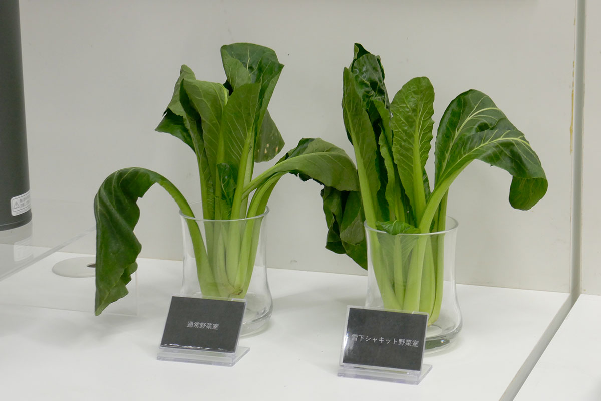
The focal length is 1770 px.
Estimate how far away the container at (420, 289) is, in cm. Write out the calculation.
Edge pixels: (446, 216), (446, 345)
Actual size ~ 10.5 cm
Apparent size = 345 - 216 = 129 px
Depth = focal length * actual size / apparent size = 1770 * 10.5 / 129 = 144.1 cm
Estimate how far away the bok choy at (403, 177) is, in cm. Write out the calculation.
Edge pixels: (321, 191), (546, 191)
Actual size ~ 18.2 cm
Apparent size = 546 - 321 = 225 px
Depth = focal length * actual size / apparent size = 1770 * 18.2 / 225 = 143.2 cm
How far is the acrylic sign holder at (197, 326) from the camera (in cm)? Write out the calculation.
Edge pixels: (159, 348), (249, 348)
Actual size ~ 7.2 cm
Apparent size = 249 - 159 = 90 px
Depth = focal length * actual size / apparent size = 1770 * 7.2 / 90 = 141.6 cm
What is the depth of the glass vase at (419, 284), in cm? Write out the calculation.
Edge pixels: (446, 216), (446, 345)
Actual size ~ 10.5 cm
Apparent size = 345 - 216 = 129 px
Depth = focal length * actual size / apparent size = 1770 * 10.5 / 129 = 144.1 cm
